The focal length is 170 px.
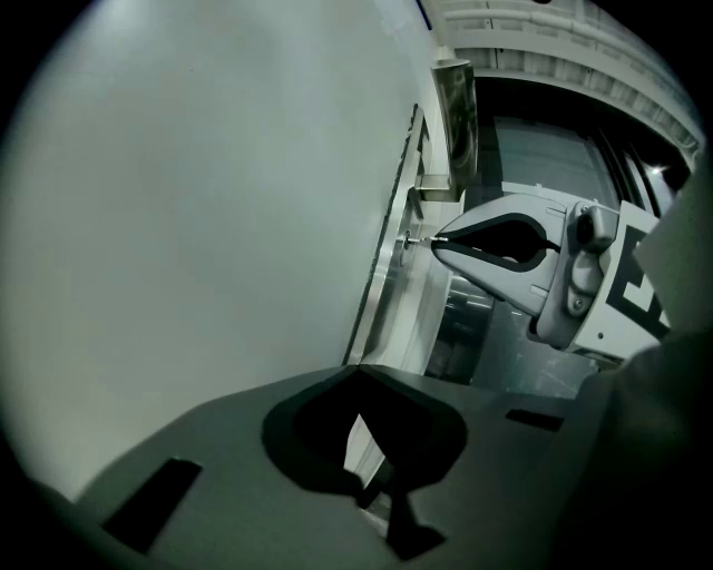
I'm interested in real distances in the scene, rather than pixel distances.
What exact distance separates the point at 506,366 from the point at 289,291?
0.70 m

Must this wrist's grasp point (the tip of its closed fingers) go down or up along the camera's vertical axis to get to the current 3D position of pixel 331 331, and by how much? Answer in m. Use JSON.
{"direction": "up", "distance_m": 0.020}

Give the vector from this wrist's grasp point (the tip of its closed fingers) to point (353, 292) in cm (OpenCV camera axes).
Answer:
(-1.1, -4.7, 1.9)

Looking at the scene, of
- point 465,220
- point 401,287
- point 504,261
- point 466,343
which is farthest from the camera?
point 466,343

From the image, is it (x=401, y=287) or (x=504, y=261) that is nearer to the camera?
(x=504, y=261)

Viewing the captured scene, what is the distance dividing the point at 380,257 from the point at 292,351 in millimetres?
101

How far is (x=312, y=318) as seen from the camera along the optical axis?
97 mm

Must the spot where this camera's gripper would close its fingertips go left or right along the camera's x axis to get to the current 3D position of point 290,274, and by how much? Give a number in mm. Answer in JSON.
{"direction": "left", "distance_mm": 40}

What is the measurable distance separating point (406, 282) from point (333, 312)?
11.8 cm

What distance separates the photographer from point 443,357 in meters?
0.49

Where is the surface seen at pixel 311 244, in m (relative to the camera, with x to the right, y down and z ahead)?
(-0.024, -0.021, 0.085)

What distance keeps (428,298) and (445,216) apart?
127 mm

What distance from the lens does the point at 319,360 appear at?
0.11 metres

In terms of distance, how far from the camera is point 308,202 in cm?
7.6

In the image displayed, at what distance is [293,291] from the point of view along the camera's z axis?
0.267 feet

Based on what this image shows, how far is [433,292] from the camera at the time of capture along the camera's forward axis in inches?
9.07

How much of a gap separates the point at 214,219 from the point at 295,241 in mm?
37

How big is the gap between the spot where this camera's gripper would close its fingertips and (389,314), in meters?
0.07

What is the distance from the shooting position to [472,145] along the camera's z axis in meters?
0.09

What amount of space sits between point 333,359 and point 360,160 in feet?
0.48

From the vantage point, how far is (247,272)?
60mm

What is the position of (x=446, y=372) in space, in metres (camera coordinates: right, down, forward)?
(0.295, 0.296, 0.485)

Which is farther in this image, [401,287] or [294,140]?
[401,287]

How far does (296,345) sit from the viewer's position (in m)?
0.09

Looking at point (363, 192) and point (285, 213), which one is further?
point (363, 192)

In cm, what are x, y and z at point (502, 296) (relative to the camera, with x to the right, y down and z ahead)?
(10.9, 1.0, 10.3)

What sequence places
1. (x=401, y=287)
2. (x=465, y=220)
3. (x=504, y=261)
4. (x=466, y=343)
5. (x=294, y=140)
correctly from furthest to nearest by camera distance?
1. (x=466, y=343)
2. (x=401, y=287)
3. (x=465, y=220)
4. (x=504, y=261)
5. (x=294, y=140)
